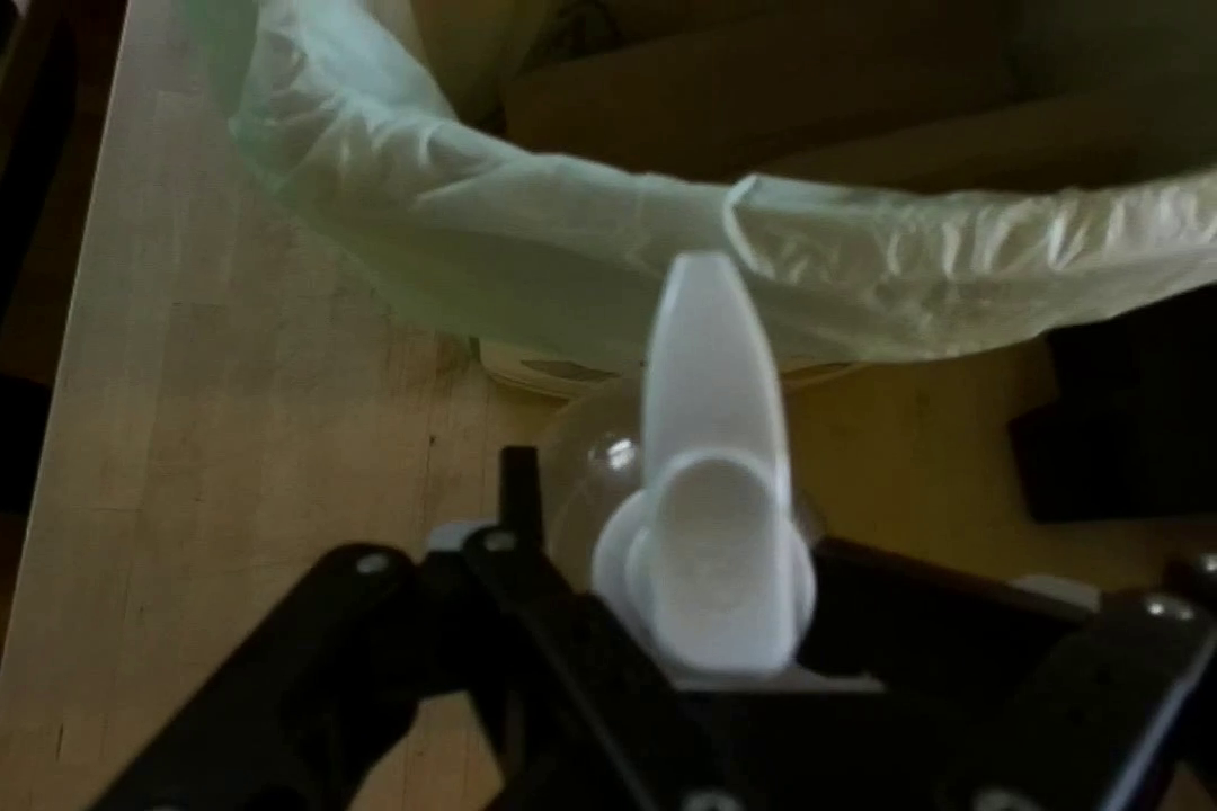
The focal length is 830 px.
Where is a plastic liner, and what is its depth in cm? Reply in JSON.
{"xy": [586, 220], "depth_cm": 14.7}
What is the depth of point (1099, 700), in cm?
9.0
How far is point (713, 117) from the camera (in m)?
0.28
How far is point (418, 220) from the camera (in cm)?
15.2
